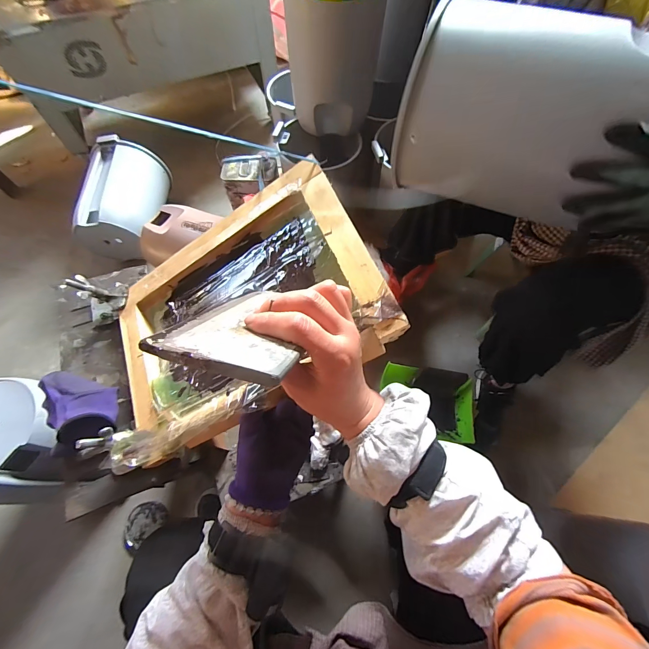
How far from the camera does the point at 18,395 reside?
685 mm

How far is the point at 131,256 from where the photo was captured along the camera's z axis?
1194 millimetres

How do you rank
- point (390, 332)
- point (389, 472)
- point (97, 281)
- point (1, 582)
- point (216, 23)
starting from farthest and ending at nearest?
1. point (216, 23)
2. point (1, 582)
3. point (97, 281)
4. point (390, 332)
5. point (389, 472)

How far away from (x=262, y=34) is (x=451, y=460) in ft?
5.215

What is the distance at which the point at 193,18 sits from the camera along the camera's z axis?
1317mm

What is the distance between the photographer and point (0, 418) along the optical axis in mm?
660

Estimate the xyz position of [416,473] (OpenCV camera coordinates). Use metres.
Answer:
(0.082, 0.133, 0.283)

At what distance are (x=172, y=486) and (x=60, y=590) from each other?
0.355 metres

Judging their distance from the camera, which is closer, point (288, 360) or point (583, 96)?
point (288, 360)

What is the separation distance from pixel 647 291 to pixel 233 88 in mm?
1885

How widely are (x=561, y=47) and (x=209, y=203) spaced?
1.324 metres

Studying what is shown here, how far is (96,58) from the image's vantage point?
1060 mm

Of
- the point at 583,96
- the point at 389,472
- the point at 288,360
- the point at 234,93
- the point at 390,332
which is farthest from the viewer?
the point at 234,93

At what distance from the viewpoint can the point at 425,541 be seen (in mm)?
290

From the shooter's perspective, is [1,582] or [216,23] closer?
[1,582]

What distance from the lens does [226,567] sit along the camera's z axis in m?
0.313

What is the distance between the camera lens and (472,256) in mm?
1190

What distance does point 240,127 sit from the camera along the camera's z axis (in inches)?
67.07

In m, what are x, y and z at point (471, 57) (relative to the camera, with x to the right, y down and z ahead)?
(0.175, -0.318, 0.378)

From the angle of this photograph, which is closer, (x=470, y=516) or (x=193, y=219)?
(x=470, y=516)

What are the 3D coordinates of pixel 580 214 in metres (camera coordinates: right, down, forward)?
(0.337, -0.145, 0.418)

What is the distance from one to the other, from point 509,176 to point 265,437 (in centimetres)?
46.3

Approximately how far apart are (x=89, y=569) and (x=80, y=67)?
153.6 centimetres
